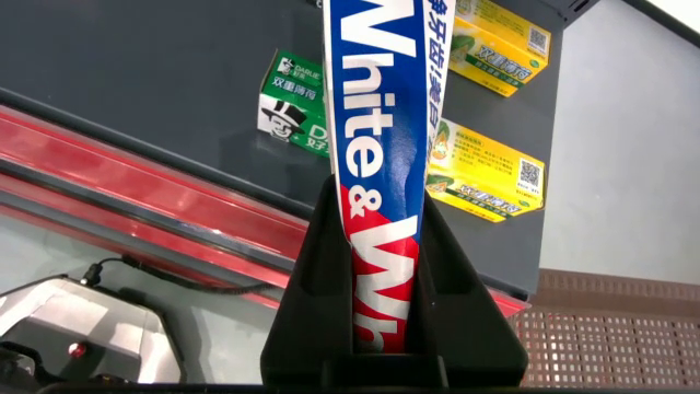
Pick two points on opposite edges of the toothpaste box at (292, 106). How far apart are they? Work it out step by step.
True size ≈ 4.8 cm
Endpoints: (292, 55), (292, 142)
Apparent size = 142 − 55 = 87 px
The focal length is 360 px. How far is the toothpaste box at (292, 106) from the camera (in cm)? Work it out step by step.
Distance from the camera = focal length × true size ÷ apparent size = 360 × 4.8 ÷ 87 = 19.9 cm
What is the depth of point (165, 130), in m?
0.210
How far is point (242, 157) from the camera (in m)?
0.212
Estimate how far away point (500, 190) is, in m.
0.192
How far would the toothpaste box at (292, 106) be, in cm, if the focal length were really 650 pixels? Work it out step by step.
Distance from the camera = focal length × true size ÷ apparent size = 650 × 4.8 ÷ 87 = 35.9 cm
